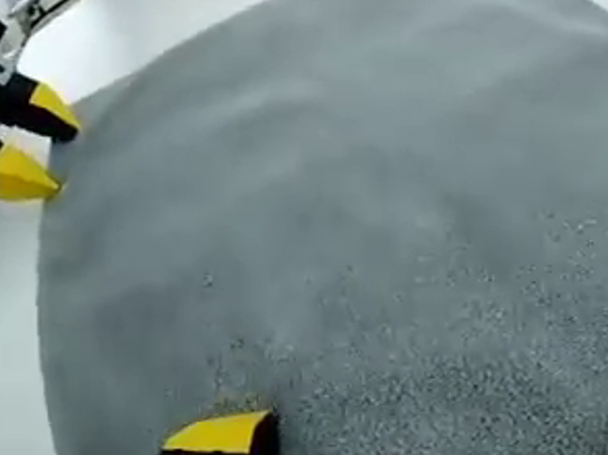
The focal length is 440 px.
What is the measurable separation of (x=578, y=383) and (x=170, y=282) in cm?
15.3

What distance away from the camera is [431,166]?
163mm

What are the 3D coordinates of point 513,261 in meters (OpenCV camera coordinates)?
(0.068, 0.011, 0.131)

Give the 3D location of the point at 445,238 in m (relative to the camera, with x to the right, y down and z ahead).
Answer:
(0.048, 0.004, 0.144)

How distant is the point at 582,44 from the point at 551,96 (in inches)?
2.07

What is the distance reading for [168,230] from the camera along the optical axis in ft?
0.63

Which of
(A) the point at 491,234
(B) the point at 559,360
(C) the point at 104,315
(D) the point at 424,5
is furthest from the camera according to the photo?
(D) the point at 424,5

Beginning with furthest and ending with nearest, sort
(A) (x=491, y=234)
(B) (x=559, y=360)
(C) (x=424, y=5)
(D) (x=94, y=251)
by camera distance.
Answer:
(C) (x=424, y=5) → (D) (x=94, y=251) → (A) (x=491, y=234) → (B) (x=559, y=360)

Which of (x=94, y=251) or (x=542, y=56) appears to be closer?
(x=542, y=56)

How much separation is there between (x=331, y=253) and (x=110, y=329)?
0.344ft

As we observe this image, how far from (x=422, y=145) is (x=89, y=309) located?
0.17 meters

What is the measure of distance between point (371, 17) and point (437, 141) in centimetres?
11.6

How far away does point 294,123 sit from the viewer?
20.2 cm

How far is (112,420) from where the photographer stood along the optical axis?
5.96 inches

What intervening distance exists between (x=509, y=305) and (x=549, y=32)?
0.534ft

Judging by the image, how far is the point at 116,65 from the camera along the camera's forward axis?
1.042 ft

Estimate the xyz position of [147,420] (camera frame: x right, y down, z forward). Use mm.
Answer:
(-64, 69, 147)

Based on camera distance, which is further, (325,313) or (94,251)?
(94,251)

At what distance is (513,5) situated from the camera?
215 mm

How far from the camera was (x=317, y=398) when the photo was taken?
0.426ft

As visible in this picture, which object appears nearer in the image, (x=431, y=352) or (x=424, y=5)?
(x=431, y=352)

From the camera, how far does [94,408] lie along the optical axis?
0.16 meters

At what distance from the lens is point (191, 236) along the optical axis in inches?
7.25
